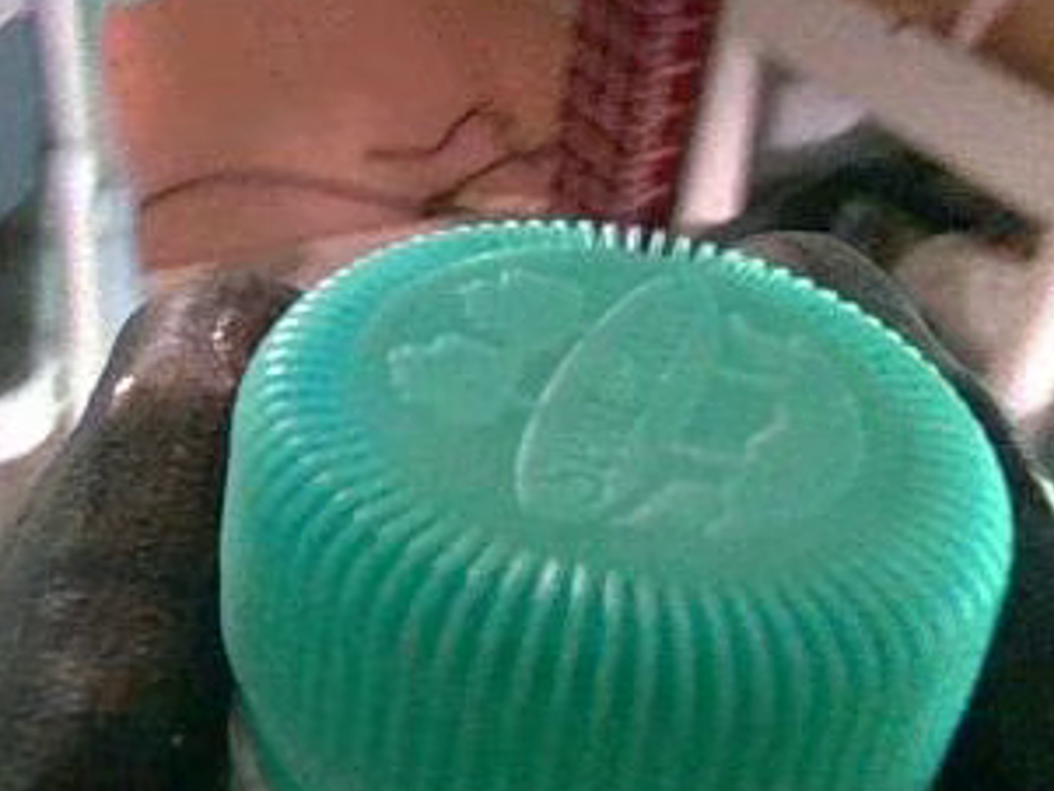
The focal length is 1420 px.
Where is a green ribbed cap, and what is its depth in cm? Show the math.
Location: (614, 540)
Edges: (226, 533), (971, 682)
Span in pixels = sqrt((971 - 226)^2 + (682 - 533)^2) = 760 px
Physical span ≈ 3.2 cm
Distance = focal length * physical span / span in pixels = 1420 * 3.2 / 760 = 6.0 cm
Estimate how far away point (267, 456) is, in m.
0.061
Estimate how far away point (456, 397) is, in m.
0.063
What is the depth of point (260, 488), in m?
0.060
